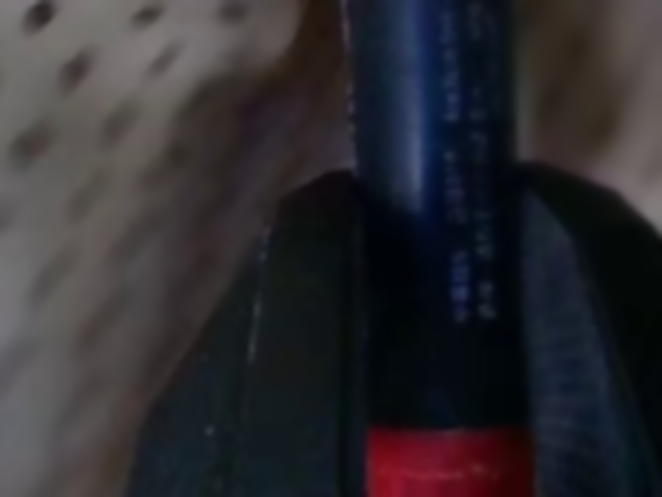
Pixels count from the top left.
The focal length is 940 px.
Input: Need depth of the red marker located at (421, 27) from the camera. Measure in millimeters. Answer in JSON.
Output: {"estimate_mm": 86}
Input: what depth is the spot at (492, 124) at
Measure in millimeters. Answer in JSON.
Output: {"estimate_mm": 89}
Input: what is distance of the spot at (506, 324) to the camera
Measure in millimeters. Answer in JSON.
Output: {"estimate_mm": 90}
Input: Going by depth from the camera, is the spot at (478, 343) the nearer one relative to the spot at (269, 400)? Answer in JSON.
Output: {"estimate": false}
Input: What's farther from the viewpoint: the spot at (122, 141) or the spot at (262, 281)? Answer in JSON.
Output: {"estimate": "spot at (122, 141)"}
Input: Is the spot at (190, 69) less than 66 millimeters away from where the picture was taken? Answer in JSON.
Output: {"estimate": false}
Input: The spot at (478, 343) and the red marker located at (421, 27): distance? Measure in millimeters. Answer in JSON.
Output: {"estimate_mm": 30}
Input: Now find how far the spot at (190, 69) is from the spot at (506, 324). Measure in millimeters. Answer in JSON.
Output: {"estimate_mm": 49}
